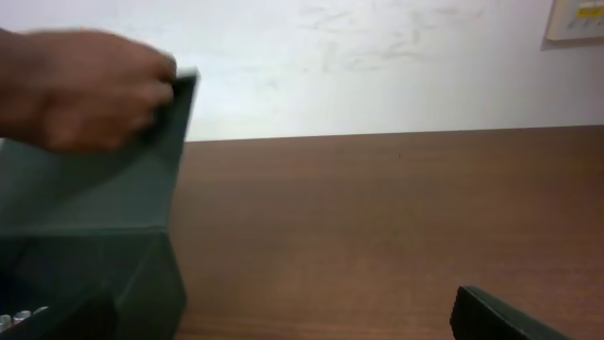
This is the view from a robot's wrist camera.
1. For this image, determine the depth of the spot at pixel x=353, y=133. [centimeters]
roughly 64.3 cm
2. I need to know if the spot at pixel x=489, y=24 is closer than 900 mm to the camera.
yes
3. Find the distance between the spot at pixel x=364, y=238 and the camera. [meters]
roughly 0.397 m
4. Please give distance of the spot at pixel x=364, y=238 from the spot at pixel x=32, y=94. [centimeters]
roughly 32.9 cm
